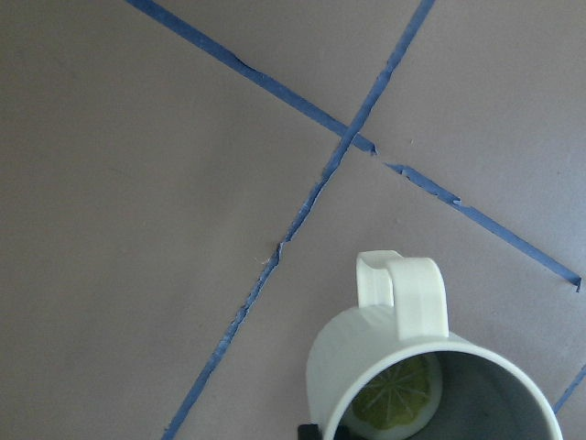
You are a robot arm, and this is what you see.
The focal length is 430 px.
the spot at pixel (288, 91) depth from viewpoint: 33 centimeters
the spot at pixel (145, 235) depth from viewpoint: 34 centimeters
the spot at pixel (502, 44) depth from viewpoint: 36 centimeters
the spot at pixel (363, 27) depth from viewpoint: 33 centimeters
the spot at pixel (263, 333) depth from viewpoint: 39 centimeters
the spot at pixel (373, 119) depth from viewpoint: 35 centimeters
